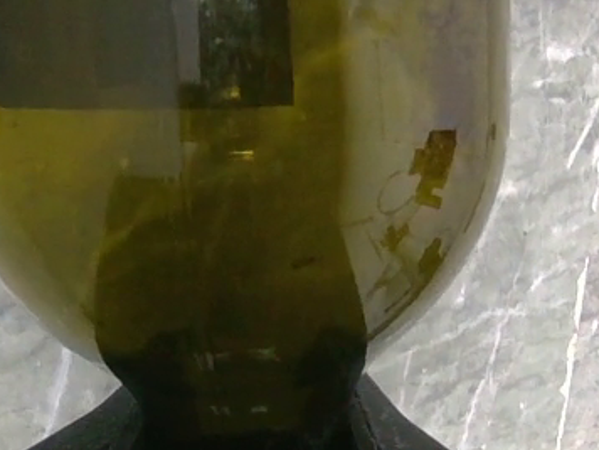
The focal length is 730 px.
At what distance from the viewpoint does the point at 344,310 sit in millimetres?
94

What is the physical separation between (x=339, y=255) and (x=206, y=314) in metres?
0.02

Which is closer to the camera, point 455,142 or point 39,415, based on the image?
point 455,142

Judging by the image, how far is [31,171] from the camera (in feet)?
0.28

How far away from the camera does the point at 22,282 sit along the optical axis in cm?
9.5

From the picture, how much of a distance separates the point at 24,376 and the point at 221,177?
5.18 inches

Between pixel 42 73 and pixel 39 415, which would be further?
pixel 39 415

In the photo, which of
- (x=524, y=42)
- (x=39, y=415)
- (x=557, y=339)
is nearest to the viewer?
(x=39, y=415)

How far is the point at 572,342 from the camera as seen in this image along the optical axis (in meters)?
0.26

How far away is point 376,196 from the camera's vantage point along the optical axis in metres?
0.09

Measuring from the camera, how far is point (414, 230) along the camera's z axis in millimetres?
97

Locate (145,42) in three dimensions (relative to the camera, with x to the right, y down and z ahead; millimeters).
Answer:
(-17, -19, 80)

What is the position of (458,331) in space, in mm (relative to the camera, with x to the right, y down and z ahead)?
(52, 35, 237)

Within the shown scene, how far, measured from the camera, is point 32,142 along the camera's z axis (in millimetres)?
86

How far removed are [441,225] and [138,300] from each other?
0.04 meters

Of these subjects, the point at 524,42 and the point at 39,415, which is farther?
the point at 524,42

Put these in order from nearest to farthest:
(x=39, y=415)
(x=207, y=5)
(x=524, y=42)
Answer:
1. (x=207, y=5)
2. (x=39, y=415)
3. (x=524, y=42)

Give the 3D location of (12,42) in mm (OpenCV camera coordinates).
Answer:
(-33, -20, 84)

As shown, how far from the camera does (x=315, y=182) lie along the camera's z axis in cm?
8.7

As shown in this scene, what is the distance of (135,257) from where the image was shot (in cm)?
8.7

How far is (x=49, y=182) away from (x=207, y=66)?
2.4 cm

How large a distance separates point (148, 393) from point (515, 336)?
0.577ft

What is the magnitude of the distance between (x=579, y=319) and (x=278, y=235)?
0.20 meters
